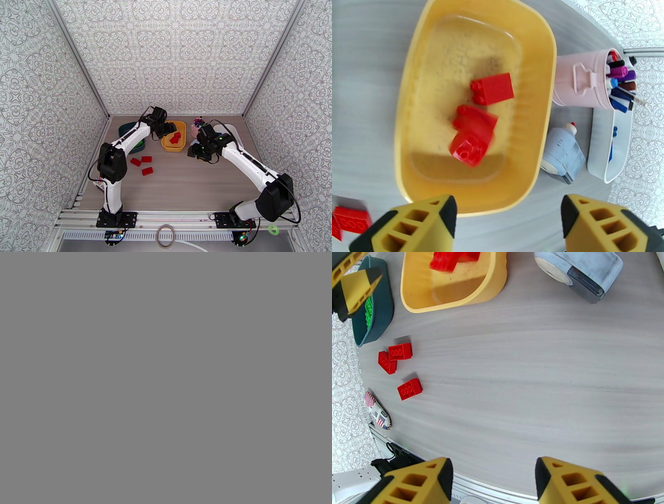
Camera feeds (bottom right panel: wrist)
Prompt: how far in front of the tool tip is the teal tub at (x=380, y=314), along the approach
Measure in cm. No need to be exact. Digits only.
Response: 26

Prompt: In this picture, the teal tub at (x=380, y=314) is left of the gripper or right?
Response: left

